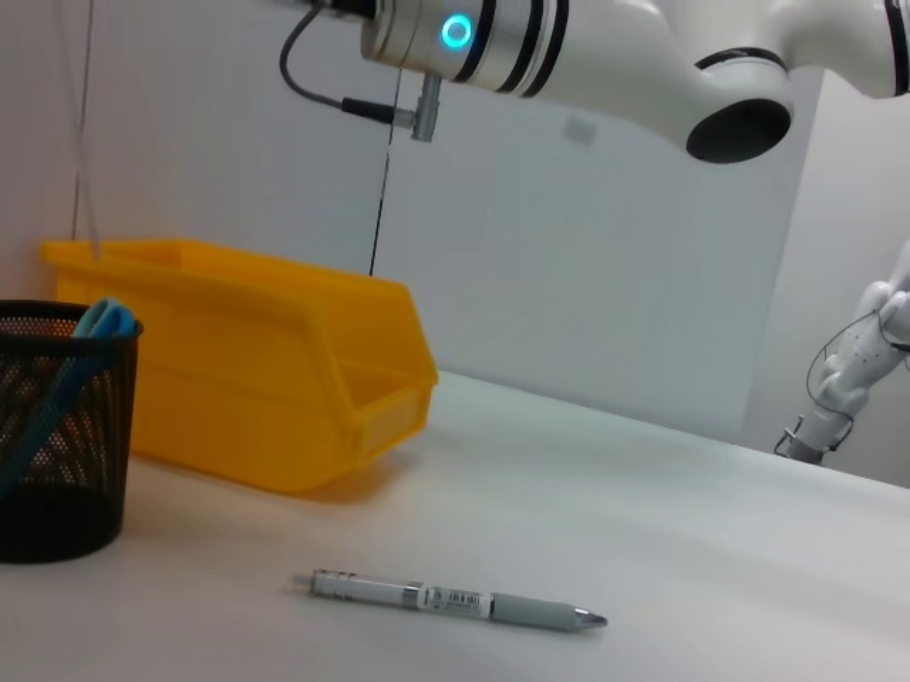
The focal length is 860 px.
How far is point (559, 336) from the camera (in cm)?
87.2
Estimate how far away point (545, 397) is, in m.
0.870
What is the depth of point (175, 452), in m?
0.526
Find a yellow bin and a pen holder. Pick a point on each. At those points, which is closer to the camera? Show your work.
Yellow bin: at (286, 372), depth ≈ 48.8 cm
Pen holder: at (67, 387), depth ≈ 38.1 cm
Depths: 38.1 < 48.8
Closer to the camera: pen holder
